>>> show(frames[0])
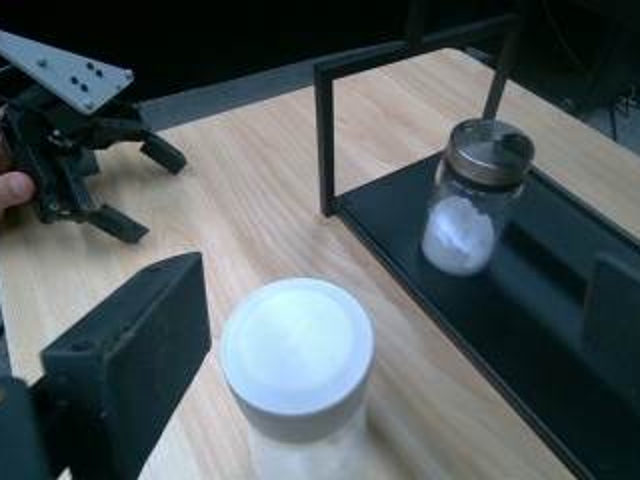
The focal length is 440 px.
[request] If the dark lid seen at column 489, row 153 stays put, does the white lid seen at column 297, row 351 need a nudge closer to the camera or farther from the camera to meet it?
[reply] farther
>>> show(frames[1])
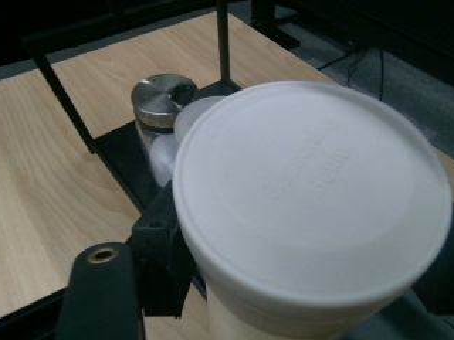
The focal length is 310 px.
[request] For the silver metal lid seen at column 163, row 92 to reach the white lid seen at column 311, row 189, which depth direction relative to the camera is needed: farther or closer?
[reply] closer
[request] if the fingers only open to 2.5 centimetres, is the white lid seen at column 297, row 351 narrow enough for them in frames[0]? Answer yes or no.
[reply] no
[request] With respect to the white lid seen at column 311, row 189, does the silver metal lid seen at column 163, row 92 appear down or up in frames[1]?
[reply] up
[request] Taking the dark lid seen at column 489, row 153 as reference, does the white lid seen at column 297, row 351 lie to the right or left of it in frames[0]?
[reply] left
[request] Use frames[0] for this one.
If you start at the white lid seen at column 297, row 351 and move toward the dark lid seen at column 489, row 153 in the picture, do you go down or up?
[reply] up
